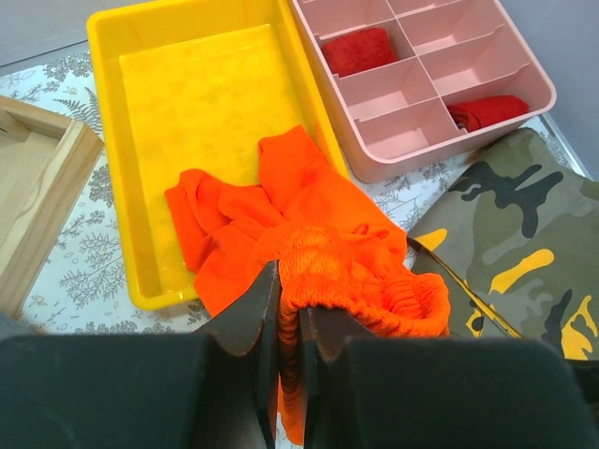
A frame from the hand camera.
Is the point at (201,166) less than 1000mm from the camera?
yes

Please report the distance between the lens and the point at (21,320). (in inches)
approximately 16.0in

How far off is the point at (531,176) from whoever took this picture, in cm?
approximately 42.2cm

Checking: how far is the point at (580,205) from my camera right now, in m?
approximately 0.424m

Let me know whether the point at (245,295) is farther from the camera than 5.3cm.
yes

